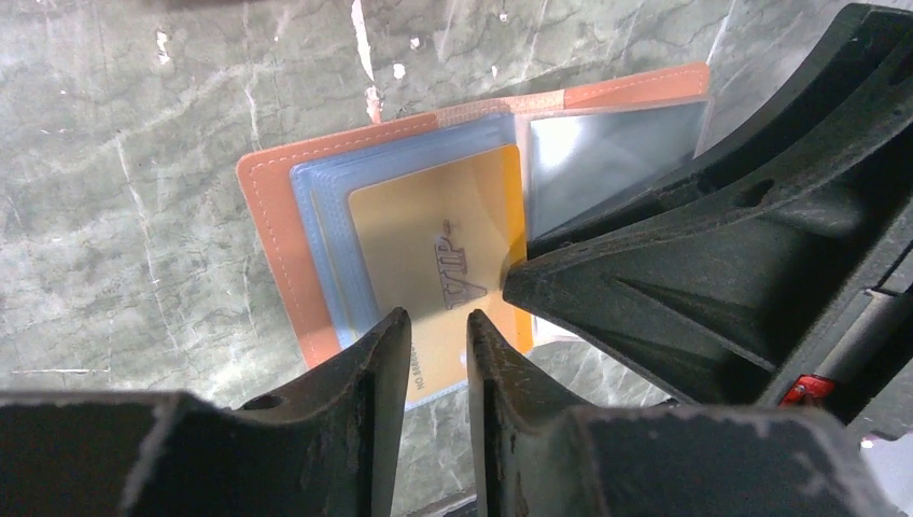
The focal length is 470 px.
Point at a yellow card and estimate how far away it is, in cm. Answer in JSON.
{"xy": [438, 218], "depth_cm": 14.5}
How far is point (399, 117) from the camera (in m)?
0.14
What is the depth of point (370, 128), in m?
0.14
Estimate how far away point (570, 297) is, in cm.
14.5
